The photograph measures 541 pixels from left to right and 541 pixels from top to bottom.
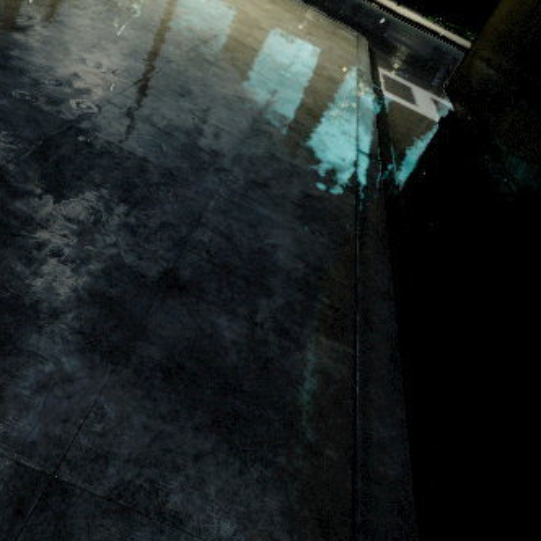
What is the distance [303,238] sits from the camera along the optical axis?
4188 mm

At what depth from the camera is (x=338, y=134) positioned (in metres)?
6.56

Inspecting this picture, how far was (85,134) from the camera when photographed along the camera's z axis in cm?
399

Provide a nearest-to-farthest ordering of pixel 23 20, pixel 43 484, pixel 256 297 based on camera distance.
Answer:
1. pixel 43 484
2. pixel 256 297
3. pixel 23 20

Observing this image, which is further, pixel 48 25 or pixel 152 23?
pixel 152 23

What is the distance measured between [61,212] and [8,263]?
56cm

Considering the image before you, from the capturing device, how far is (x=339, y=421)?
2.91m

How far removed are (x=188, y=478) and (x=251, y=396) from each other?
0.56m

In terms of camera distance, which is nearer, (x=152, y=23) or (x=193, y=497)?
(x=193, y=497)

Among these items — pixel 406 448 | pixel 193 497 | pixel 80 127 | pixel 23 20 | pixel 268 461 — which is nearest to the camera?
pixel 193 497

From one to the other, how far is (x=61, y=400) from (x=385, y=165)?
5.65 meters

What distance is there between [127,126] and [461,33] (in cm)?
3919

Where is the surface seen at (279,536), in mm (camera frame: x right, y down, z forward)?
(39, 1066, 2307)

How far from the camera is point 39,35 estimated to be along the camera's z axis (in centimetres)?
504

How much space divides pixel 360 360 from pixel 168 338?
1212 millimetres

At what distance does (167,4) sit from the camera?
8.03m

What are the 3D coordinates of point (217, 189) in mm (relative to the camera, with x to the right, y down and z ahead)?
(-430, -667, 4196)

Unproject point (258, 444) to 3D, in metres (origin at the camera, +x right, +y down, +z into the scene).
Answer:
(-0.05, 0.79, 2.59)

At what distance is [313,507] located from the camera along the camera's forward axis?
2472mm

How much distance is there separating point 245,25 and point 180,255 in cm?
733

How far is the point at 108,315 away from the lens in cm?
277

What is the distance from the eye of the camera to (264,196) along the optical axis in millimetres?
4451
